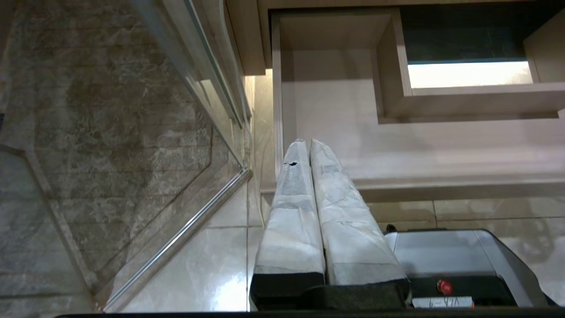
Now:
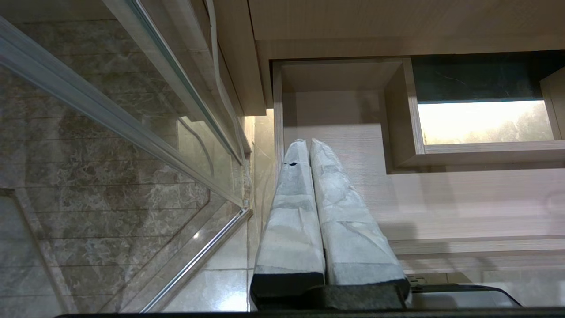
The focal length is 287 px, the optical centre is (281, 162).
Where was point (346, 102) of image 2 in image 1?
[341, 60]
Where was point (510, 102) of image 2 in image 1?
[495, 61]
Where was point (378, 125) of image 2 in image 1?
[371, 80]
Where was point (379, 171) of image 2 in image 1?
[371, 122]
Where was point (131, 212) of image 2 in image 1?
[136, 173]
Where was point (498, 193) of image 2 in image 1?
[483, 142]
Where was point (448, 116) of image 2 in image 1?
[437, 74]
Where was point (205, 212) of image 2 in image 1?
[207, 173]
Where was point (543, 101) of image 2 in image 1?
[526, 61]
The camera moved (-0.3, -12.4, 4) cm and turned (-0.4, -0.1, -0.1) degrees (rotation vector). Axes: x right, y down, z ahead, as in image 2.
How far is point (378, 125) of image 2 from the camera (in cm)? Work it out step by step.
Match in image 1: (371, 80)
Lens distortion: small
Corrected for the turn = (371, 80) rotated by (0.4, 0.1, 0.1) degrees = (372, 78)
Shift in y = 78 - 125 = -47 px
Pixels from centre = 78 - 162 = -84 px
Depth = (focal length * move down - pixels from centre * move ahead) / shift = (287 * (-12.4) - (-84) * 4) / (-47) = (-3558.8 - (-336)) / (-47) = -3222.8 / (-47) = 68.6 cm
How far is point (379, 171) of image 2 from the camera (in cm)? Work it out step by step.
Match in image 1: (371, 122)
Lens distortion: small
Corrected for the turn = (371, 122) rotated by (0.4, 0.1, 0.1) degrees = (372, 120)
Shift in y = 120 - 171 = -51 px
Pixels from centre = 120 - 162 = -42 px
Depth = (focal length * move down - pixels from centre * move ahead) / shift = (287 * (-12.4) - (-42) * 4) / (-51) = (-3558.8 - (-168)) / (-51) = -3390.8 / (-51) = 66.5 cm
